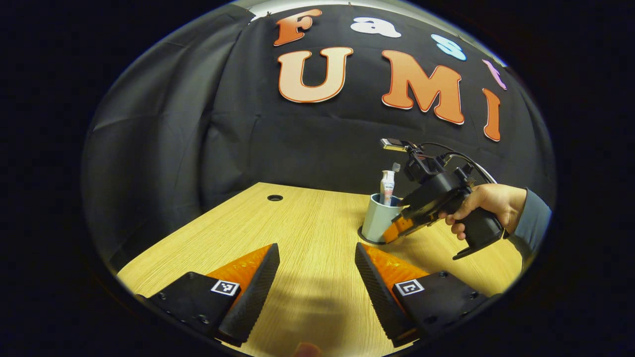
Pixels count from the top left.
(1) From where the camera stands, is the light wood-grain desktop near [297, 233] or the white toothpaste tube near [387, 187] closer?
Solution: The white toothpaste tube sits closer.
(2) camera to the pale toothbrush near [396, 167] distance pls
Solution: Its depth is about 34 centimeters.
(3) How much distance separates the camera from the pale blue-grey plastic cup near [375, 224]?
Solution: 34 centimeters, roughly.
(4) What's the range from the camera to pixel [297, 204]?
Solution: Somewhere near 55 centimeters.
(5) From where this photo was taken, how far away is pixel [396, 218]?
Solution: Depth: 30 centimeters.
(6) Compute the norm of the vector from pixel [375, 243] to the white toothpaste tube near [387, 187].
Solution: My estimate is 16 centimeters.
